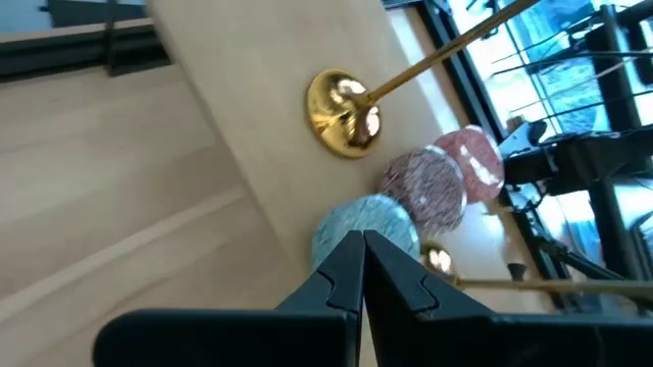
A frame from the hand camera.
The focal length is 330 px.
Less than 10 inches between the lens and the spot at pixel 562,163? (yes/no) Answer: No
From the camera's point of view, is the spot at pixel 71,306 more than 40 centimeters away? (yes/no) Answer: No
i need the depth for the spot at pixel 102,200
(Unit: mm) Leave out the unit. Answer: 269
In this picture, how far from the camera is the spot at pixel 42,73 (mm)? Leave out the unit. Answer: 261
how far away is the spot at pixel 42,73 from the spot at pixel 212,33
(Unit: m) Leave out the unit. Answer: 0.174
